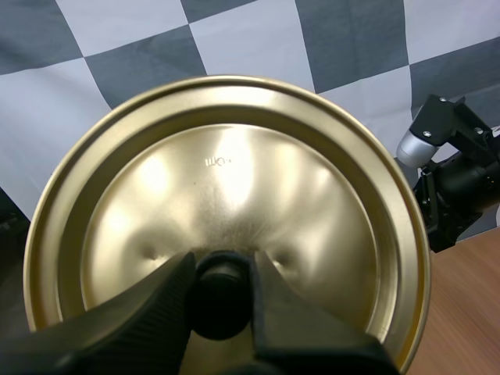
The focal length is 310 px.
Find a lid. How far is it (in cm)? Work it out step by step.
Pixel: (245, 164)
Endpoints: (43, 192), (425, 234)
Size in pixels = √((425 - 43)² + (234 - 192)²) = 384 px
Real size ≈ 18.2 cm
Distance from the camera = focal length · real size / size in pixels = 310 · 18.2 / 384 = 14.7 cm
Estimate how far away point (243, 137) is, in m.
0.152
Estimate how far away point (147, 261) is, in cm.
14.6
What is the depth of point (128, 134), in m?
0.146
